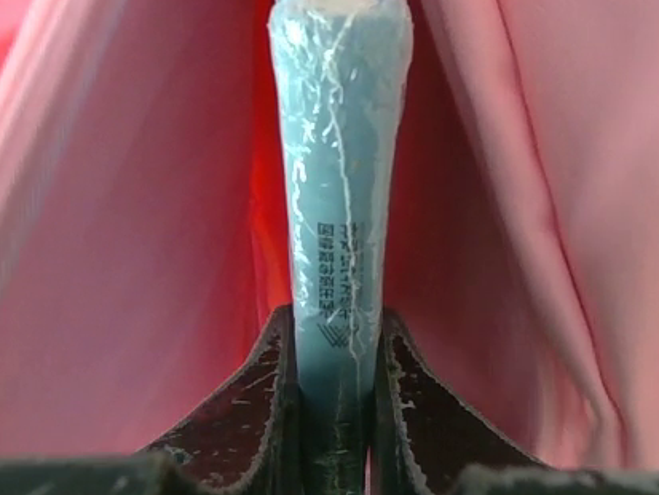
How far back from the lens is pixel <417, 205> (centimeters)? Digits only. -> 14.5
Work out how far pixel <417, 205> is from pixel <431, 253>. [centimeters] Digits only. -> 1.1
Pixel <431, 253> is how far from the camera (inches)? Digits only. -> 5.8
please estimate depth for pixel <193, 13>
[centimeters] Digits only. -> 12.9
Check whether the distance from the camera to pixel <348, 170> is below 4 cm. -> no
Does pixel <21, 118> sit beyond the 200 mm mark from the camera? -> no
